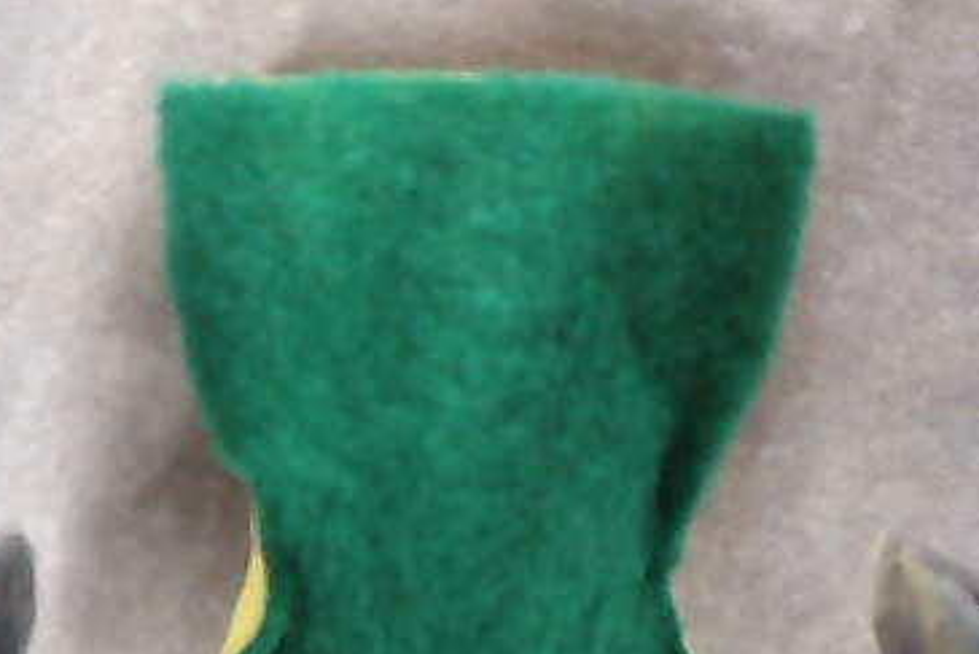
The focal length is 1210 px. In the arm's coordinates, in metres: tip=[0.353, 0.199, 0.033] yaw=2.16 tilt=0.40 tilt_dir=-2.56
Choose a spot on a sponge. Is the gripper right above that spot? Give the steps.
Sponge: at (477, 501)
Going straight down, the gripper lands at: (458, 567)
Offset right in the image ~ 0.001 m
Offset up in the image ~ 0.009 m
Image right, in the arm's axes = (cos(yaw), sin(yaw)) = (cos(2.16), sin(2.16)) = (-0.556, 0.831)
Image up, in the arm's axes = (-sin(yaw), cos(yaw)) = (-0.831, -0.556)
Move = offset right * image right + offset up * image up = 0.001 * (-0.556, 0.831) + 0.009 * (-0.831, -0.556) = (-0.008, -0.004) m
New position = tip + move = (0.353, 0.199) + (-0.008, -0.004) = (0.345, 0.195) m
Length of the move = sqrt((-0.008)**2 + (-0.004)**2) = 0.009 m
Lined up (within 0.02 m)? 0.009 < 0.02, so yes
